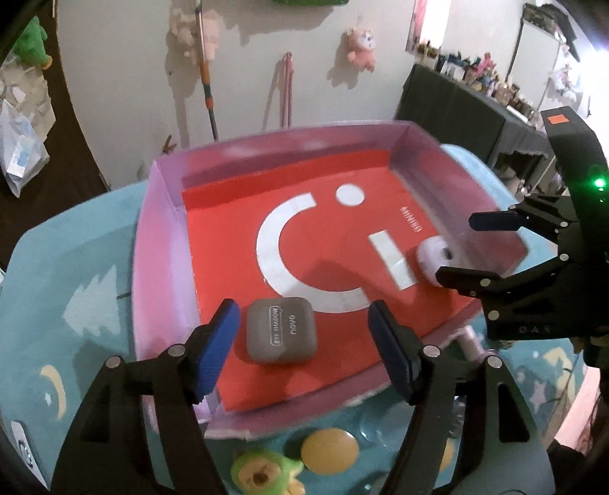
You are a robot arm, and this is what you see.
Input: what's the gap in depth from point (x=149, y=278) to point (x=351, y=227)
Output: about 10.6 centimeters
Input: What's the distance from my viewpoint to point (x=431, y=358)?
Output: about 6.5 centimeters
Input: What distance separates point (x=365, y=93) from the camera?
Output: about 111.2 centimeters
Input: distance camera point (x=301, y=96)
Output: about 103.8 centimeters
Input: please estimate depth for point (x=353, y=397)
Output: about 11.3 centimeters
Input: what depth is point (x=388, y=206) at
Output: about 25.5 centimeters
